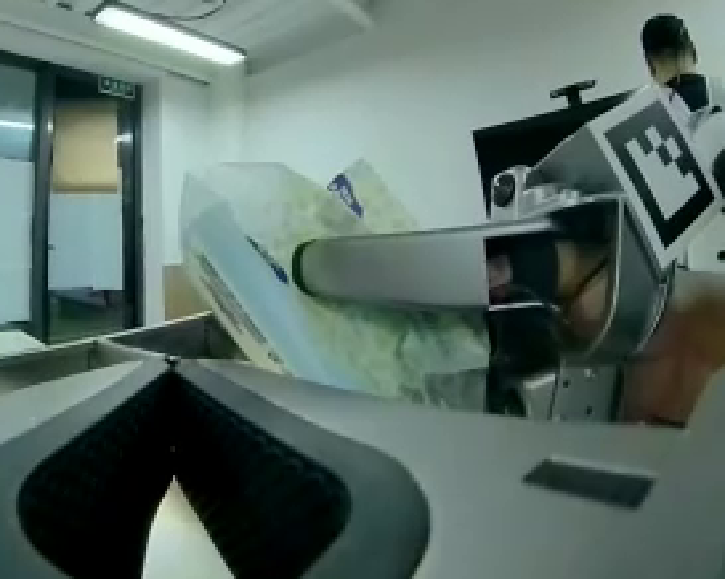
* **farther one between the spot at pixel (104, 51) and the spot at pixel (142, 134):** the spot at pixel (142, 134)
* **farther one between the spot at pixel (357, 211) and the spot at pixel (99, 189):** the spot at pixel (99, 189)
* **the spot at pixel (399, 152) range from camera:** 293 cm
* **camera range to the spot at pixel (540, 9):** 239 cm
* **distance from camera to the spot at pixel (407, 171):** 293 cm
